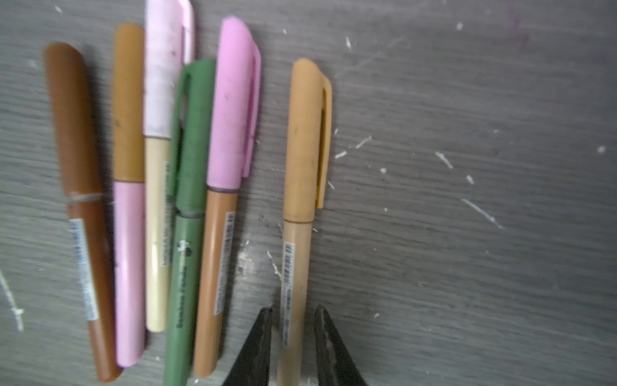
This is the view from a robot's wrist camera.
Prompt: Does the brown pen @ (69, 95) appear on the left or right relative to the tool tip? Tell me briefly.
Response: For the brown pen @ (69, 95), it's left.

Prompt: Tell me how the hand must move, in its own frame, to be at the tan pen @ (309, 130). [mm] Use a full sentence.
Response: 6 mm right, 71 mm up and 22 mm forward to get there.

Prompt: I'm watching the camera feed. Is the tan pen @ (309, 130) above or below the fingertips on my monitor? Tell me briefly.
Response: The tan pen @ (309, 130) appears above the fingertips in the photo.

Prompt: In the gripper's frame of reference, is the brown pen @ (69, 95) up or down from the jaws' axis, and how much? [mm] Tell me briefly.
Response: The gripper should go 82 mm up.

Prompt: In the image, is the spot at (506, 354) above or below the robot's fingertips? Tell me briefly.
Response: In the image, the spot at (506, 354) is below the robot's fingertips.

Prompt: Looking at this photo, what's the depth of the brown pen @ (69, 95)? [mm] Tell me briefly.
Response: Close to 89 mm.

